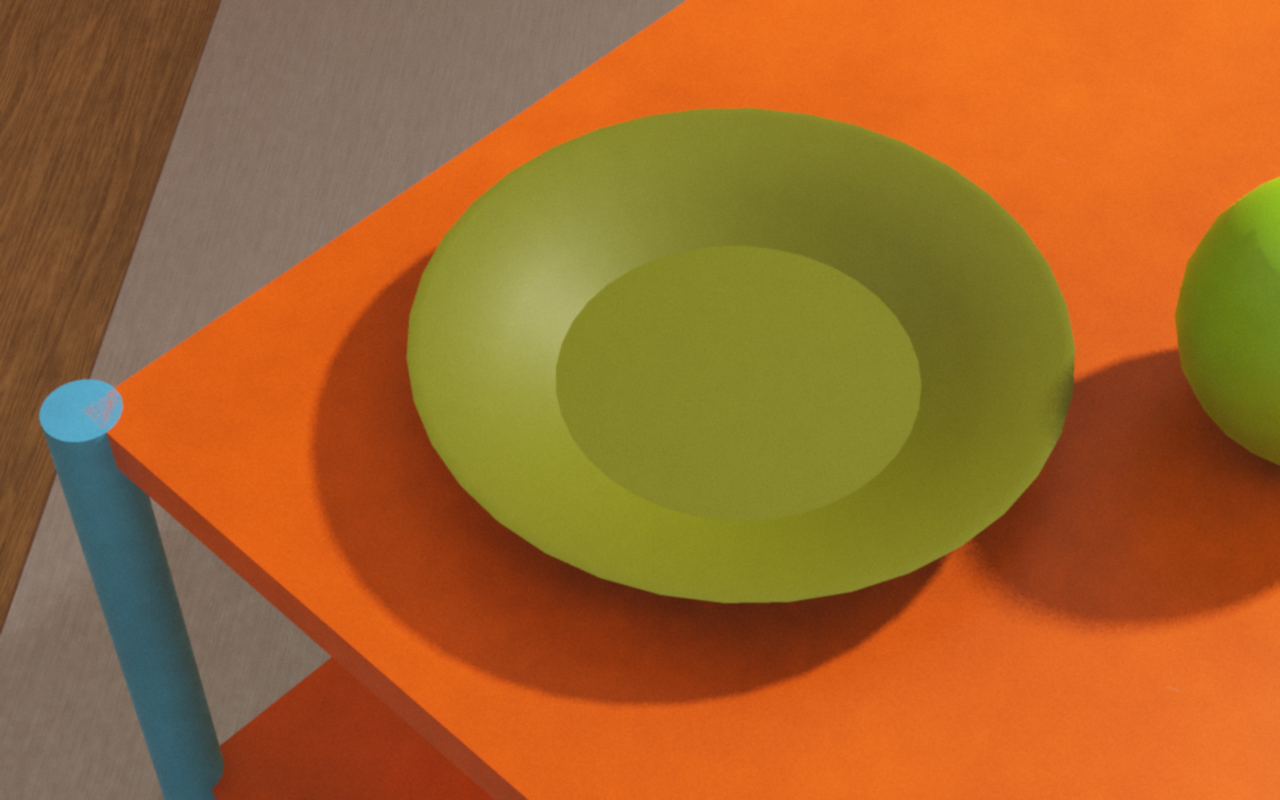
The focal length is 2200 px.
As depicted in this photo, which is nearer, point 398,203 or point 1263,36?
point 398,203

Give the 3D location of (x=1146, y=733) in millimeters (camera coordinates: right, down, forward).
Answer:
(108, 71, 468)

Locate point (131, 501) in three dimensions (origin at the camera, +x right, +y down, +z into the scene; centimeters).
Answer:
(-12.7, 2.5, 54.6)

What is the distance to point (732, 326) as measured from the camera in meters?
0.540

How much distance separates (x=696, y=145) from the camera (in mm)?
565

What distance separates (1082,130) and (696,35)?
0.111 meters

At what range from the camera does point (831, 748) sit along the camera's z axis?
466 millimetres

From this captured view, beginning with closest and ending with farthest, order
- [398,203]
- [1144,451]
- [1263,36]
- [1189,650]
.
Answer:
1. [1189,650]
2. [1144,451]
3. [398,203]
4. [1263,36]

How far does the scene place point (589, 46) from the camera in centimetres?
88.9

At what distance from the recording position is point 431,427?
49.9 centimetres

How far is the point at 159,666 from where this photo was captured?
1.956ft

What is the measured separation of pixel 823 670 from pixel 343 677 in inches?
9.33

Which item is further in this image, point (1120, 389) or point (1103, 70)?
point (1103, 70)

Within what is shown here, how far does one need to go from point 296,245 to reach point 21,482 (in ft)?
3.487

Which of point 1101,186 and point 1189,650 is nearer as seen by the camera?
point 1189,650

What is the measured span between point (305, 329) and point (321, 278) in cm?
1.8

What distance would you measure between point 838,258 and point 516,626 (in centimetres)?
13.3

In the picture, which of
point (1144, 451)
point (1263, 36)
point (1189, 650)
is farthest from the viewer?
point (1263, 36)

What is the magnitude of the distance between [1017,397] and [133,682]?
258 mm

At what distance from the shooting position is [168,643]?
592 millimetres

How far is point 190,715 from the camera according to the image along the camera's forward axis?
0.619m

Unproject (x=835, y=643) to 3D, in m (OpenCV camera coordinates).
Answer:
(0.043, 0.054, 0.484)

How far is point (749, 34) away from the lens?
619 millimetres
